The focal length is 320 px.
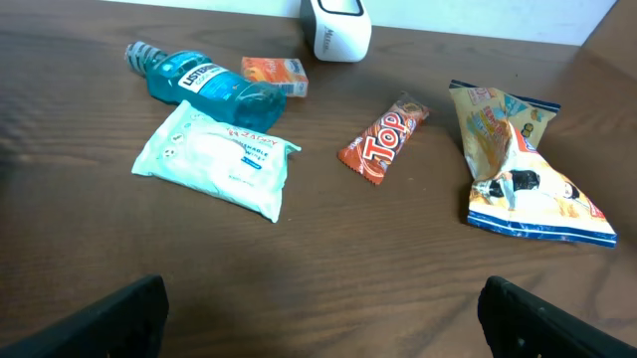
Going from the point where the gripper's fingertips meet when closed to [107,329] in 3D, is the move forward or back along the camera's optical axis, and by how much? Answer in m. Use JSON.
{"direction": "back", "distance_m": 0.024}

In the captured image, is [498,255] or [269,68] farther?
[269,68]

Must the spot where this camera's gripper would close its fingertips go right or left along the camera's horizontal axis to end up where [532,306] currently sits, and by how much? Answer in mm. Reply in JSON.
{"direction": "right", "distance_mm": 50}

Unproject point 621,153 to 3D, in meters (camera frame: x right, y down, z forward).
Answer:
(0.469, -0.040, 0.498)

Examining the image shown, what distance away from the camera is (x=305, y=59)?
0.486m

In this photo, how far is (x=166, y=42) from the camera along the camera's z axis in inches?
17.27

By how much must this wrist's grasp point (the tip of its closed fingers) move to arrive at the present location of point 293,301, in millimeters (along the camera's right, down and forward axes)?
(-18, 54, 137)

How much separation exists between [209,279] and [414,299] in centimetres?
15.7

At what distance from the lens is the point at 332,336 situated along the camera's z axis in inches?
8.72

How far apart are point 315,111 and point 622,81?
0.816 meters

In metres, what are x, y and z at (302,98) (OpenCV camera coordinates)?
(-0.023, -0.103, 0.411)

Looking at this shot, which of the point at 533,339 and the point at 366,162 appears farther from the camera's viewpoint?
the point at 366,162

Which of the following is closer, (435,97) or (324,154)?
(324,154)

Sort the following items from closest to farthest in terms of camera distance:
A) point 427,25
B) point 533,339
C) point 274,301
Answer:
point 533,339 < point 274,301 < point 427,25

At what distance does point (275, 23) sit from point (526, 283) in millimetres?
522

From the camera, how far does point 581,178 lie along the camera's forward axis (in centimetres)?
42.4

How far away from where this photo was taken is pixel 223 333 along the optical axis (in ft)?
0.683

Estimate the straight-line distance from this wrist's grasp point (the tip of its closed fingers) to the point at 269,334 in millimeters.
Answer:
141

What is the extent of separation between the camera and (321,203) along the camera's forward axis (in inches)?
11.84

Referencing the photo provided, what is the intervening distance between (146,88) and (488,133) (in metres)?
0.386

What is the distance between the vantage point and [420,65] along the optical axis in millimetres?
564

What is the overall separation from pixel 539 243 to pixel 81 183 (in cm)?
42.8

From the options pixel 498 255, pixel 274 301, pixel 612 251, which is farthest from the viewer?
pixel 612 251

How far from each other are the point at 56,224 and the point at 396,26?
66.1 centimetres

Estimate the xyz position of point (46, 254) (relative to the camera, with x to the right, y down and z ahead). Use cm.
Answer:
(-18.7, 5.1, 21.8)

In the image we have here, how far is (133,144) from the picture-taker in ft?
0.988

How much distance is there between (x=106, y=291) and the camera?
210 mm
